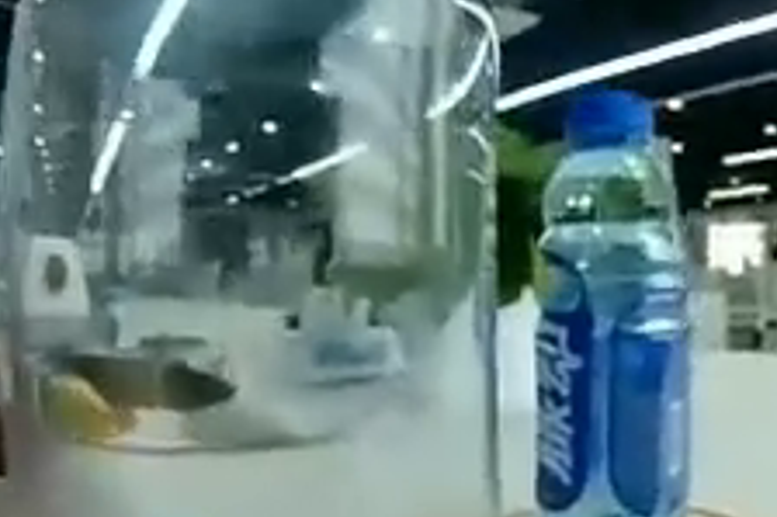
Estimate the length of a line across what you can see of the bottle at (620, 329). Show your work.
True size ≈ 6.4 cm
Edge pixels: (539, 329), (688, 329)
Size in the image = 688 - 539 = 149 px
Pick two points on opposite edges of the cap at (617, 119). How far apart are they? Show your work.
True size ≈ 3.9 cm
Edge pixels: (567, 119), (653, 119)
Size in the image = 653 - 567 = 86 px
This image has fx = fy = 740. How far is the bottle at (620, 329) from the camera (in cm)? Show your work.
Depth = focal length * true size / size in the image = 740 * 6.4 / 149 = 31.8 cm
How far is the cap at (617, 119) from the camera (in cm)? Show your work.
Depth = focal length * true size / size in the image = 740 * 3.9 / 86 = 33.6 cm
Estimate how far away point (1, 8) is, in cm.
402.3
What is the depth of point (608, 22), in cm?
459.7
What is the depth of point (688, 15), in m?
4.43
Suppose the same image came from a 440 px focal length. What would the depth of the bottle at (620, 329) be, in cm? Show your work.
Depth = focal length * true size / size in the image = 440 * 6.4 / 149 = 18.9 cm
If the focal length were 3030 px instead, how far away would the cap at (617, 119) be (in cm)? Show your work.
Depth = focal length * true size / size in the image = 3030 * 3.9 / 86 = 137.4 cm
